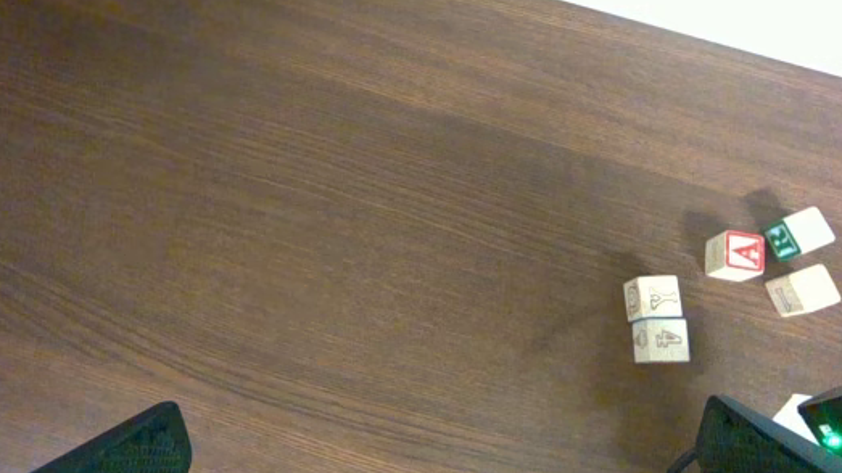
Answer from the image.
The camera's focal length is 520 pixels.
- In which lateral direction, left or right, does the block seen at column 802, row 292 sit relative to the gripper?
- Right
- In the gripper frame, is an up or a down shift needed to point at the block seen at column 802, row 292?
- Down
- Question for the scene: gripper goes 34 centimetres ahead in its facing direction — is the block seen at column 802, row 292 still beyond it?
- Nope
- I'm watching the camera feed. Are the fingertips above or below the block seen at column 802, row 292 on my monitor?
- Below
